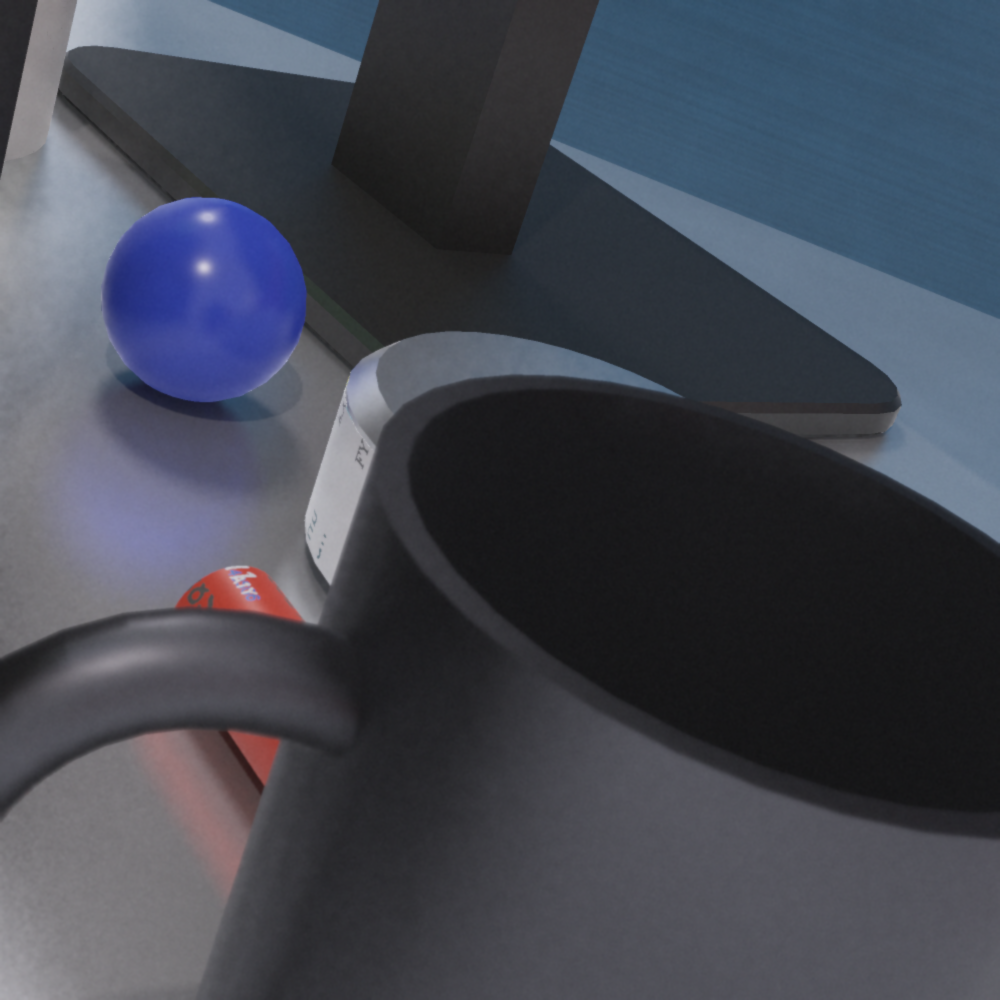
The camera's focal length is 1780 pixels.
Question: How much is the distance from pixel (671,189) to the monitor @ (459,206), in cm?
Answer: 19.8 centimetres.

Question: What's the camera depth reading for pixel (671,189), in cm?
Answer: 63.4 centimetres.

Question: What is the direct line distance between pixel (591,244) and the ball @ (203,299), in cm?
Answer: 19.6 centimetres.

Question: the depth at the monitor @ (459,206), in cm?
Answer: 45.3 centimetres.

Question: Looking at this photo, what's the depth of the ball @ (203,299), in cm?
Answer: 33.0 centimetres.

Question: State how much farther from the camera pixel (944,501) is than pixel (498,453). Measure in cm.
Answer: 26.3 centimetres.

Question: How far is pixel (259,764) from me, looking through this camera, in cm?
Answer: 24.4 centimetres.

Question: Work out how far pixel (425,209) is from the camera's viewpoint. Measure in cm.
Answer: 46.0 centimetres.

